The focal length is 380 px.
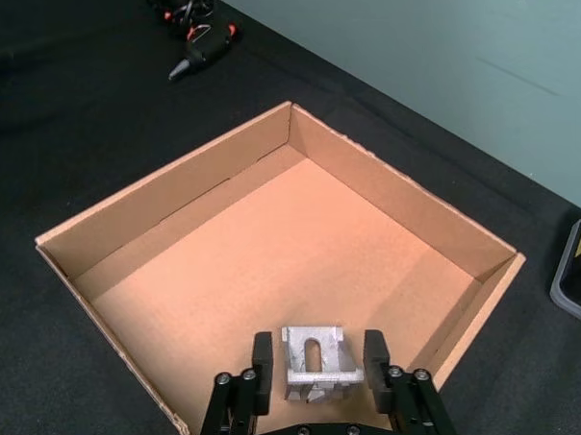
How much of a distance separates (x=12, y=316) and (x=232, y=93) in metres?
0.26

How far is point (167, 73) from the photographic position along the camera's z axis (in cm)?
38.0

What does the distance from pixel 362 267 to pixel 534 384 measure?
0.12 meters

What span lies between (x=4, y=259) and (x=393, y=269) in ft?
0.83

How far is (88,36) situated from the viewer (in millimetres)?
409

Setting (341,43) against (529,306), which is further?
(341,43)

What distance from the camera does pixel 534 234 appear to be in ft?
0.96

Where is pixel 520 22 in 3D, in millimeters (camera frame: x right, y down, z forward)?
(309, -262, 505)

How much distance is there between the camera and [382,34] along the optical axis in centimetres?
66.3

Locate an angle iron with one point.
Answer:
[315,368]

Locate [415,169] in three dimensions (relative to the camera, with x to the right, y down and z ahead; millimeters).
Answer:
(107, -42, 326)

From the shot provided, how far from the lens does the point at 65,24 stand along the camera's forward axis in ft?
1.38

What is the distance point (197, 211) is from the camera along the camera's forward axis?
0.893 ft

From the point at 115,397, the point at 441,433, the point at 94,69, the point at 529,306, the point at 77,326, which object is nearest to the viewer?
the point at 441,433

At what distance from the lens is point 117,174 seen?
0.953 feet

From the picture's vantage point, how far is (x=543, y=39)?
49.8 centimetres

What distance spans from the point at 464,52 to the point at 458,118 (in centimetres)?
10.9

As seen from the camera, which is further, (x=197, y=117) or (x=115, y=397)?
(x=197, y=117)
